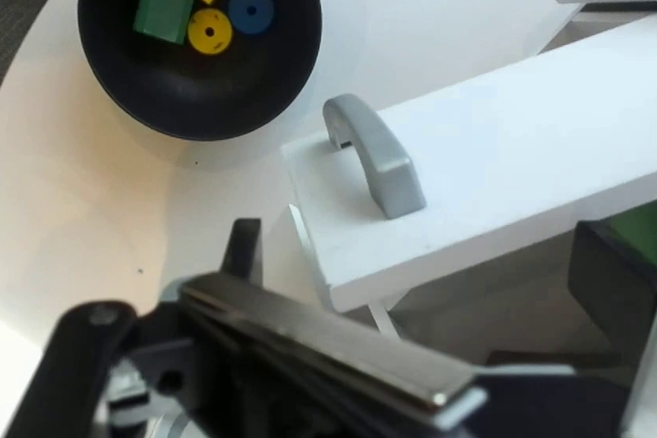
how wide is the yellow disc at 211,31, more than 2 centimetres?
yes
